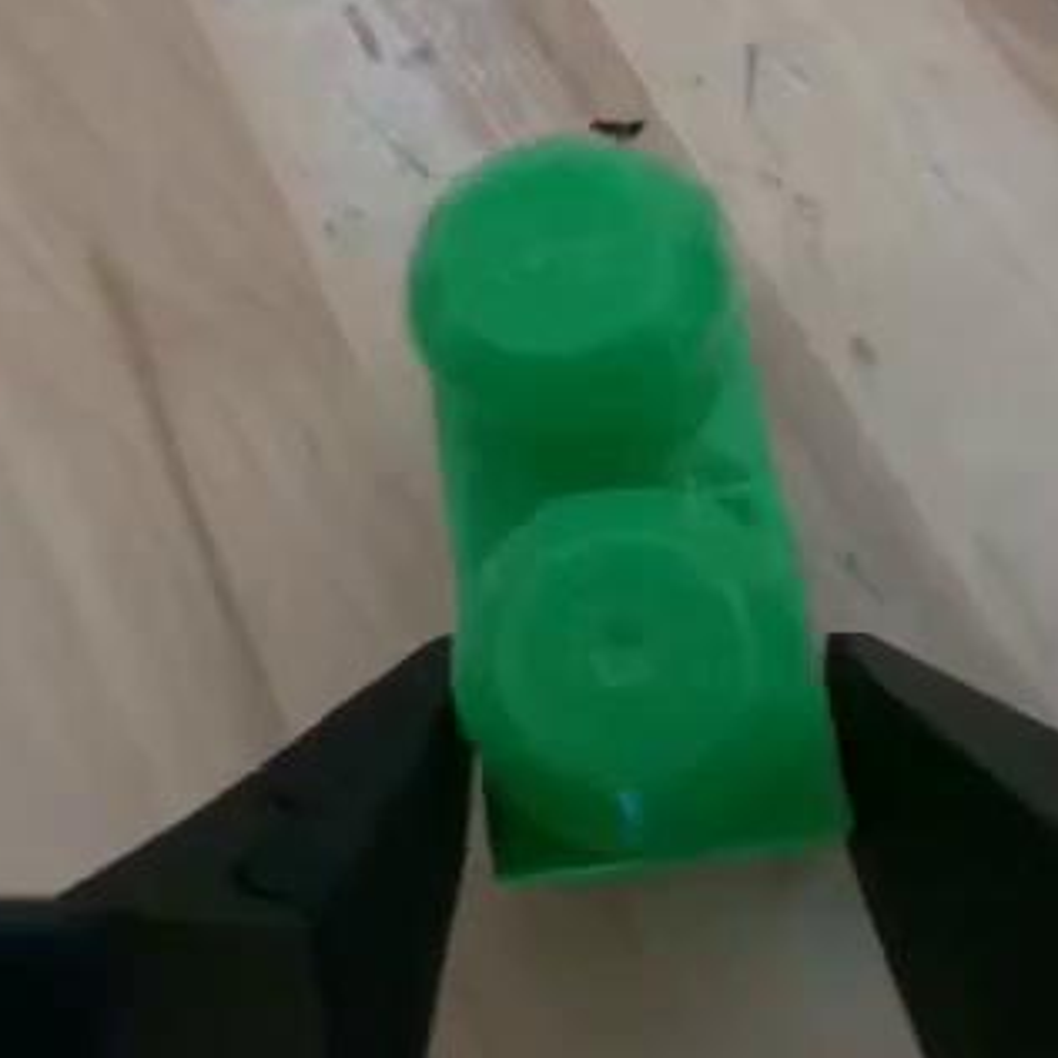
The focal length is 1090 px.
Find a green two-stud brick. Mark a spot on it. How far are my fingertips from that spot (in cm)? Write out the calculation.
Where the fingertips would meet: at (644, 677), depth ~ 10.9 cm
Green two-stud brick: at (614, 607), depth ~ 8.1 cm
Forward = object depth - fingertip depth = 8.1 - 10.9 = -2.8 cm
Right of the fingertips ~ -0.5 cm
Down from the fingertips ~ -1.0 cm
Total distance = sqrt(forward**2 + right**2 + down**2) = sqrt((-2.8)**2 + (-0.5)**2 + (-1.0)**2) = 3.0 cm
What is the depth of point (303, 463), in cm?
12.2
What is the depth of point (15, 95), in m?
0.143
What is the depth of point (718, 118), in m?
0.126
